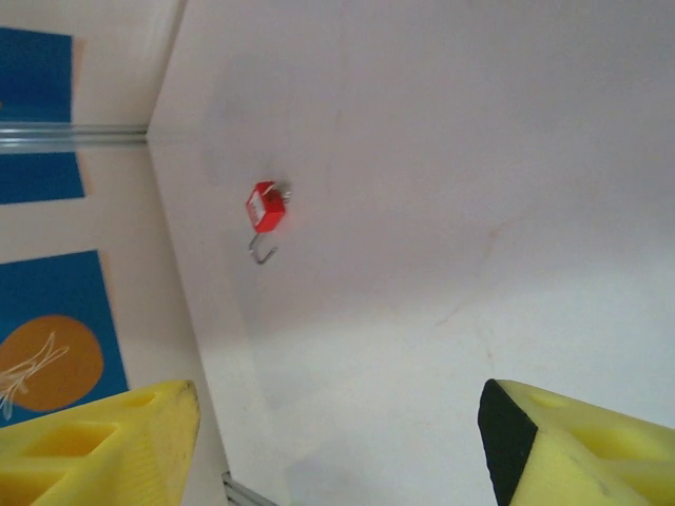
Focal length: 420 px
1. What's the distance from my viewpoint to the point at [649, 284]?
[A] 0.398 m [B] 0.181 m
B
2. What is the depth value of the point at [195, 113]?
[A] 0.600 m [B] 0.219 m [C] 0.993 m [D] 0.362 m
A
3. Compute the depth of the point at [461, 346] in camera coordinates.
[A] 0.273 m [B] 0.128 m
A
